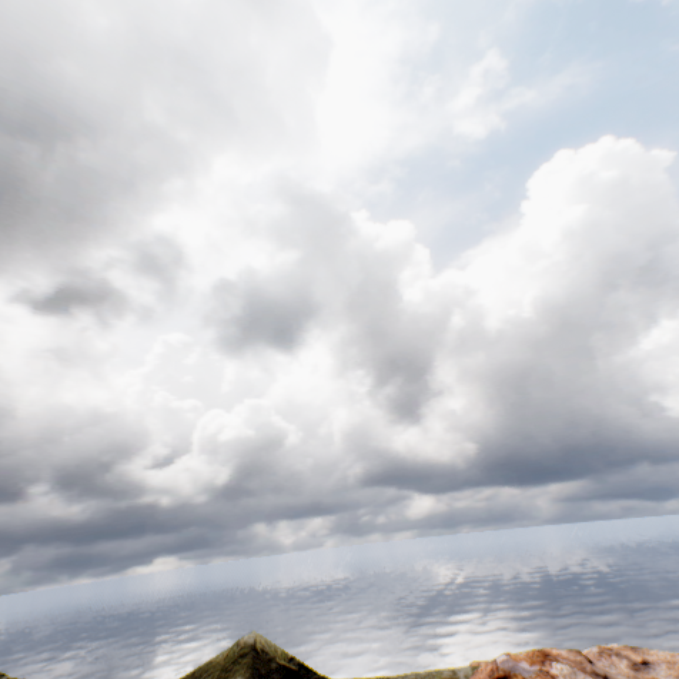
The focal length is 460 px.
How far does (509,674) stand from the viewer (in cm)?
2353

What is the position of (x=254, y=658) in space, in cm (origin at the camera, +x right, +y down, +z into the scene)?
(-517, 1925, 2541)

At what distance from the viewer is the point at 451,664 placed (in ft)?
242

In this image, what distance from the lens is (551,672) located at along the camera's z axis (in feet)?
74.9

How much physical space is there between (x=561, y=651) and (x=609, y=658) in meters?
6.92

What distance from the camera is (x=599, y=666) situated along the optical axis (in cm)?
3102

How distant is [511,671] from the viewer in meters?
23.6

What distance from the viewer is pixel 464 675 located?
86.3 ft

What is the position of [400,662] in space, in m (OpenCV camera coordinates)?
(9.89, 57.03, 76.20)

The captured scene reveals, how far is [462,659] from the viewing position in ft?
247

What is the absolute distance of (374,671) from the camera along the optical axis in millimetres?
72980

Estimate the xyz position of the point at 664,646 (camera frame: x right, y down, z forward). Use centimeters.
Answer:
(5163, 5090, 7480)

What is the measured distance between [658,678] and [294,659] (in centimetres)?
2595

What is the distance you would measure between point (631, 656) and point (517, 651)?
5358 centimetres

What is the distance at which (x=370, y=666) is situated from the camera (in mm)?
75135
